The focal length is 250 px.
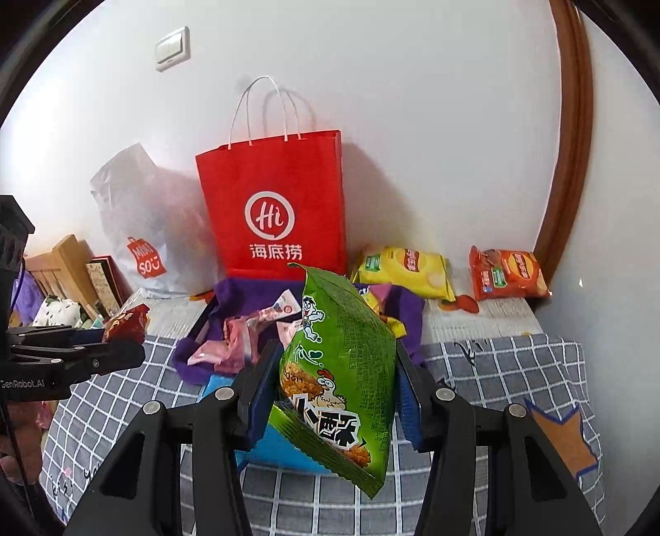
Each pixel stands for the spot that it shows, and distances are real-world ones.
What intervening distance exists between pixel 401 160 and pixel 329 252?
21.2 centimetres

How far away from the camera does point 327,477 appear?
21.3cm

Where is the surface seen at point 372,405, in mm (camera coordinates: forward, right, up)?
(79, 13, -43)

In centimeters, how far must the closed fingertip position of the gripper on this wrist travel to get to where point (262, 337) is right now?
25.7

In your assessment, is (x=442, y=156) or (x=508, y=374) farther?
(x=442, y=156)

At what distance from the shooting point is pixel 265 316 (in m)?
0.378

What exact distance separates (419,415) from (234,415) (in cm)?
5.7

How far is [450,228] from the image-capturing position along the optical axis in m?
0.475

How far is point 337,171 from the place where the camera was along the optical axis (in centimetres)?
32.2

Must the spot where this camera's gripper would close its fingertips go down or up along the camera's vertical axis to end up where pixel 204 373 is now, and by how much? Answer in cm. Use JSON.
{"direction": "down", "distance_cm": 8.3}

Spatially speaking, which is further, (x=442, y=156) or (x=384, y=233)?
(x=384, y=233)

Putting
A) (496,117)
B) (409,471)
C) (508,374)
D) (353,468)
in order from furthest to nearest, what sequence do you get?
(496,117), (508,374), (409,471), (353,468)

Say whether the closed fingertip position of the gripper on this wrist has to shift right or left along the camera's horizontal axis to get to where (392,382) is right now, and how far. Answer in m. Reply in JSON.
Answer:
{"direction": "right", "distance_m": 0.021}

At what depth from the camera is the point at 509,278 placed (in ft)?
1.372

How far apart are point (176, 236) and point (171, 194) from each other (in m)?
0.080

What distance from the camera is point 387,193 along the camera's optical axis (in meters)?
0.450

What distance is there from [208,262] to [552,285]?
76.6 cm

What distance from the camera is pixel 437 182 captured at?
42.4 cm

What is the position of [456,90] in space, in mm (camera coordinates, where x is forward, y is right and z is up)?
(308, 210, 329)

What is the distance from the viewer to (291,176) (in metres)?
0.334

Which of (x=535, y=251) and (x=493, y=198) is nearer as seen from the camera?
(x=493, y=198)

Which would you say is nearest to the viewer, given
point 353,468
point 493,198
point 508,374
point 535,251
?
point 353,468

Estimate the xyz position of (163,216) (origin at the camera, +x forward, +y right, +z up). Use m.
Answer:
(0.359, -0.299, 0.113)

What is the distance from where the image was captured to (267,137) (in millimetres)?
397

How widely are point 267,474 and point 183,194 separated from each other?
0.490 metres

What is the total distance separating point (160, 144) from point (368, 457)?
0.622m

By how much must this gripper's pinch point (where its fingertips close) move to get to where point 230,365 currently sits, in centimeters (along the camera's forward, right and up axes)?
(16.8, -13.6, -7.3)
